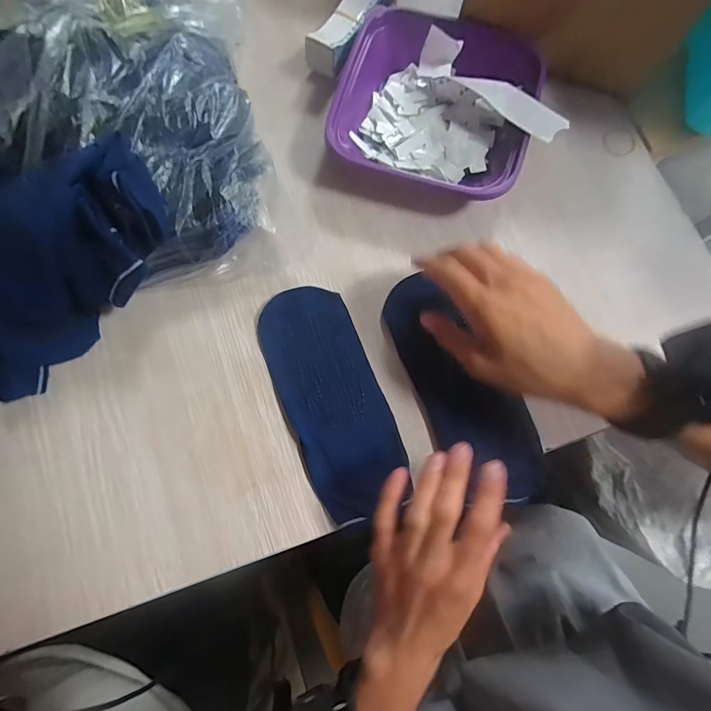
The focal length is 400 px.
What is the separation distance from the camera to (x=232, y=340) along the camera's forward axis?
0.372 meters

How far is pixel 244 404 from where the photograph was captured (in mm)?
358

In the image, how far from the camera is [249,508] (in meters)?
0.337

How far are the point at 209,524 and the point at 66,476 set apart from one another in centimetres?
13.4

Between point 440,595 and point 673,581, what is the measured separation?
437 millimetres

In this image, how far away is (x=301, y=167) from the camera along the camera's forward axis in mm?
418

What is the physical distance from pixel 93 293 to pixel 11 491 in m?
0.189

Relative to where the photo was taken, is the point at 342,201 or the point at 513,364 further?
the point at 342,201

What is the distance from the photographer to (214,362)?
36.7cm

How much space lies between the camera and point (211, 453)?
0.348 metres

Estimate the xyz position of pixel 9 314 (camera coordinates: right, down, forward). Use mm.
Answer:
(-290, -34, 326)

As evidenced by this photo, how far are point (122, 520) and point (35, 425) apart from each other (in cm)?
12.0

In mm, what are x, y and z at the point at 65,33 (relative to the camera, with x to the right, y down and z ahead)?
(-213, -235, 292)

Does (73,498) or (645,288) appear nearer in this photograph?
(73,498)

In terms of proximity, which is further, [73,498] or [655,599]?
[655,599]

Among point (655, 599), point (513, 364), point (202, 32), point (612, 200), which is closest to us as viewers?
point (513, 364)

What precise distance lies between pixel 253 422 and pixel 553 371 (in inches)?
9.50

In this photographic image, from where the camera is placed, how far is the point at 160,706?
1.414 ft

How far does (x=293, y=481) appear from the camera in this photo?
1.129ft

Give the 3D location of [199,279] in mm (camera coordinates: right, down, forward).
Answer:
(-151, -73, 384)

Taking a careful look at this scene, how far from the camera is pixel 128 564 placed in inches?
12.77

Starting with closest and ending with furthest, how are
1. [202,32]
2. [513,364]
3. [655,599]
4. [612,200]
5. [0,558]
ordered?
1. [513,364]
2. [0,558]
3. [202,32]
4. [612,200]
5. [655,599]

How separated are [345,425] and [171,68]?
338 mm
